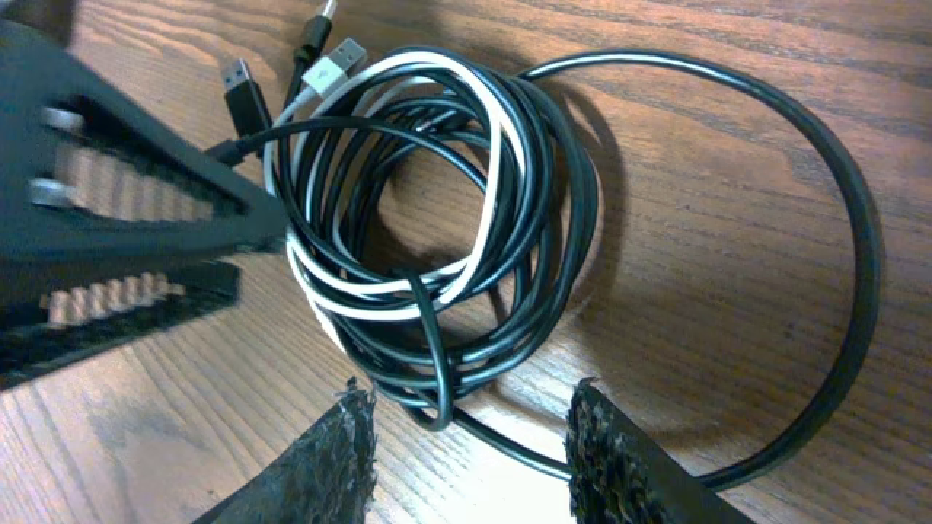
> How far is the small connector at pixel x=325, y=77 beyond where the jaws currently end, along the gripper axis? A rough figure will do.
125 mm
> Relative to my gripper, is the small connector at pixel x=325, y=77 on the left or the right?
left
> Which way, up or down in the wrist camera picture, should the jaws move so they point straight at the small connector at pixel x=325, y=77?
up
